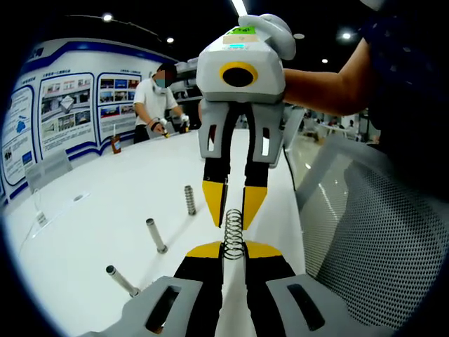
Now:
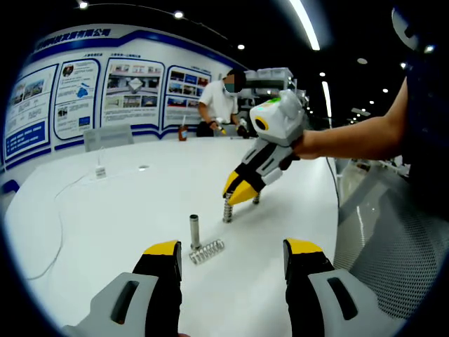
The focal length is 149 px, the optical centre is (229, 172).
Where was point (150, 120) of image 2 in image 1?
[87, 137]
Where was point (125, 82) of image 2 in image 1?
[57, 103]
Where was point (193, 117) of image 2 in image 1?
[128, 123]
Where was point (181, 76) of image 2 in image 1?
[111, 83]
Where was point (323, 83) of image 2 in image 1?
hidden
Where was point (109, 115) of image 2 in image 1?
[47, 144]
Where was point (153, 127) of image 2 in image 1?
[91, 144]
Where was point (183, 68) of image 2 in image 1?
[112, 74]
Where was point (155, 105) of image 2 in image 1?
[89, 120]
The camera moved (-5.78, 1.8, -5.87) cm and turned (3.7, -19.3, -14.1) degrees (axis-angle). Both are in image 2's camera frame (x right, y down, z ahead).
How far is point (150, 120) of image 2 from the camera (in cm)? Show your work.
Match in image 1: (87, 137)
Lens distortion: too large to triangulate
Estimated depth ≈ 196.9 cm
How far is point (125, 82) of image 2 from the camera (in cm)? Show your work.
Match in image 1: (57, 103)
Lens distortion: too large to triangulate
Estimated depth ≈ 140.4 cm
